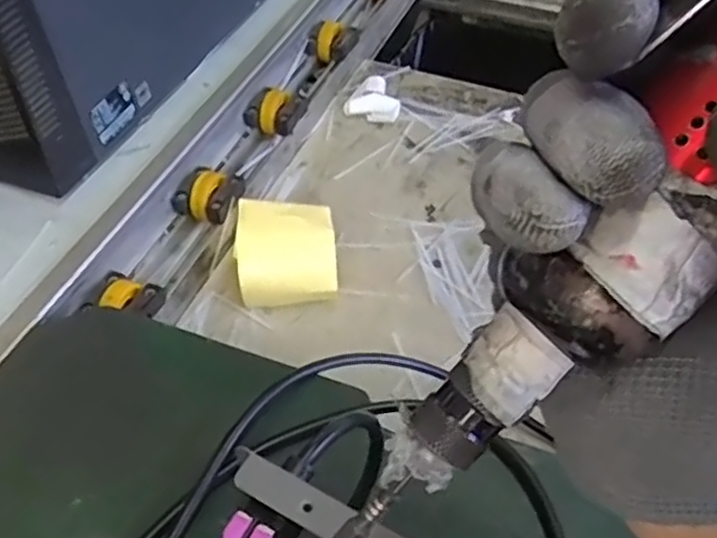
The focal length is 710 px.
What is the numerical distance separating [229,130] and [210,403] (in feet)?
1.17

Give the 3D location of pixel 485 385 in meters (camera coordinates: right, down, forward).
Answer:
(0.028, 0.026, 0.157)

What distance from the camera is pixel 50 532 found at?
0.42 metres

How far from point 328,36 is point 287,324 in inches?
15.92

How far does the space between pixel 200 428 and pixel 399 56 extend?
0.75 m

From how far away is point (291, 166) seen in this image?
0.78 meters

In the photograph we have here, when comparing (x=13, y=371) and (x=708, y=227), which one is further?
(x=13, y=371)

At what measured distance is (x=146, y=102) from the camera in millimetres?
692

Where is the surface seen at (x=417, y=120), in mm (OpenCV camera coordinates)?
(69, -173, 835)

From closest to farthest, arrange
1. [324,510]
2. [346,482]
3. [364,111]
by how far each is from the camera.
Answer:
[324,510]
[346,482]
[364,111]

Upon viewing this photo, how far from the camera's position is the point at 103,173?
658mm

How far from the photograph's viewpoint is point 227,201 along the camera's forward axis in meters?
0.67

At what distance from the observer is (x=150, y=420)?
18.59 inches

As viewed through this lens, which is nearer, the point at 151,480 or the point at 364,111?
the point at 151,480

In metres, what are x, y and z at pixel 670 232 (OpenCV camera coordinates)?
(0.061, -0.007, 0.138)

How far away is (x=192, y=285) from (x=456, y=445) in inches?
20.23

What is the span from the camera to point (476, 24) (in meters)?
1.15

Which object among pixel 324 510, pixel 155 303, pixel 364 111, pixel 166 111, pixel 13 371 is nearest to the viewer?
pixel 324 510

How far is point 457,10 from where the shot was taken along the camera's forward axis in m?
1.15

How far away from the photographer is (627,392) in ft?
0.53

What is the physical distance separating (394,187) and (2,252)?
0.38 m

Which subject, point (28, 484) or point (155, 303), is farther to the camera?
point (155, 303)

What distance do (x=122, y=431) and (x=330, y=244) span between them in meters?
0.25
